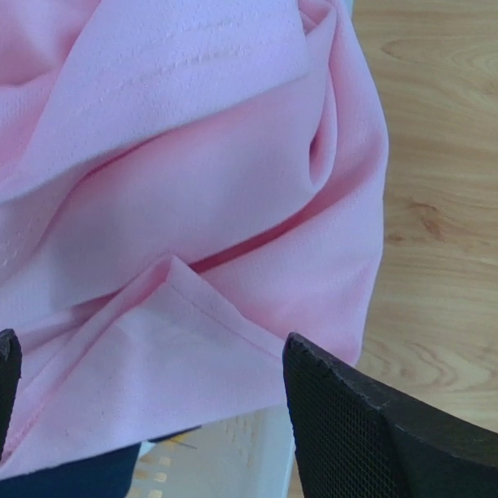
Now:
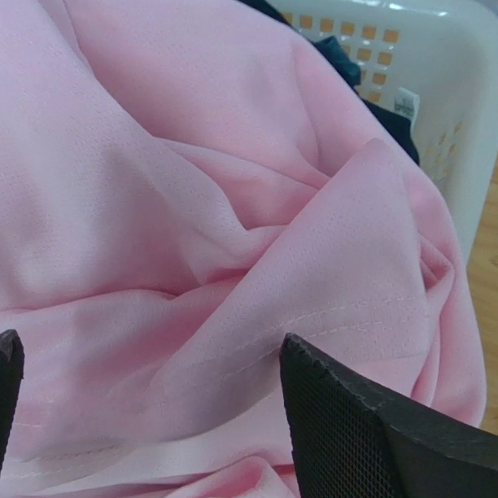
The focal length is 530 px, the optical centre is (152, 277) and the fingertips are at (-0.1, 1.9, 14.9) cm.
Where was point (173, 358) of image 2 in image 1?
[37, 131]
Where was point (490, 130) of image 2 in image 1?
out of view
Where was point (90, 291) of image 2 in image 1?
out of view
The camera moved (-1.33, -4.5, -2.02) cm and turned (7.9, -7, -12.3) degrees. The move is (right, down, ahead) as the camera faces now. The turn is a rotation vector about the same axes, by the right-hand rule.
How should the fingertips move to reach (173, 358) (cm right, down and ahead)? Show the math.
Same point in image 1: (37, 131)
Lens distortion: small
With the camera's turn undone = (37, 131) rotated by (-7.9, 7, 12.3) degrees = (130, 195)
Shift in y = 195 − 358 = -163 px
Pixels from centre = 195 − 277 = -82 px
Depth = (focal length × move down − pixels from centre × move ahead) ÷ shift = (530 × (-4.5) − (-82) × (-2.02)) ÷ (-163) = (-2385 − 165.64) ÷ (-163) = -2550.64 ÷ (-163) = 15.6 cm
Right of the camera = (x − centre x) × depth ÷ focal length = (173 − 152) × 15.6 ÷ 530 = 0.6 cm
Down from the camera = (y − centre y) × depth ÷ focal length = (358 − 277) × 15.6 ÷ 530 = 2.4 cm
From the fingertips = (right, down, depth) − fingertips = (0.6, 2.4, 15.6) − (-0.1, 1.9, 14.9) = (0.7, 0.5, 0.7) cm
Between the fingers? yes
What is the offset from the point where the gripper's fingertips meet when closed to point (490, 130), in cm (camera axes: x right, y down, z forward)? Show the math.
Same point in image 1: out of view, so can't triangulate
Estimated depth ≈ 21.8 cm
Right of the camera ≈ 14.1 cm
Down from the camera ≈ -6.1 cm
From the fingertips = (right, down, depth) − fingertips = (14.1, -6.1, 21.8) − (-0.1, 1.9, 14.9) = (14.2, -8.0, 6.9) cm
Between the fingers? no
